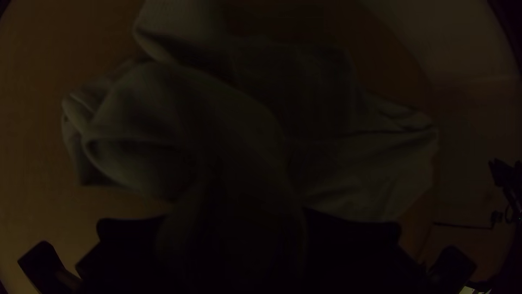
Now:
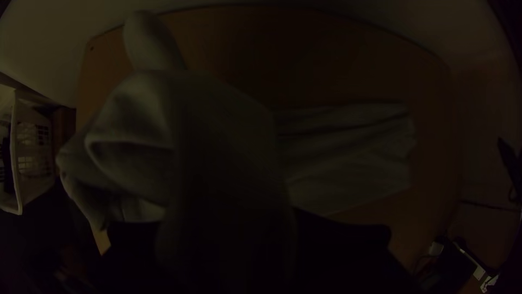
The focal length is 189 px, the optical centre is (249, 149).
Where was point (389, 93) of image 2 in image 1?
[389, 88]
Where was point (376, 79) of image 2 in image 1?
[375, 64]
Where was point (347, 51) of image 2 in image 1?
[338, 16]
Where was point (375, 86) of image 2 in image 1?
[374, 72]
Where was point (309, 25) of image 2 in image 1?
out of view
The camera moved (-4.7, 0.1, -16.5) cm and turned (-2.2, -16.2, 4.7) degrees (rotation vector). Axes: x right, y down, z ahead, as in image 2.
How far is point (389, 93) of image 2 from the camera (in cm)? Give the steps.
Same point in image 1: (389, 88)
Lens distortion: too large to triangulate
Depth ≈ 31.0 cm
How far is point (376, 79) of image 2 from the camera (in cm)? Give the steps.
Same point in image 1: (375, 64)
Lens distortion: too large to triangulate
Depth ≈ 30.7 cm
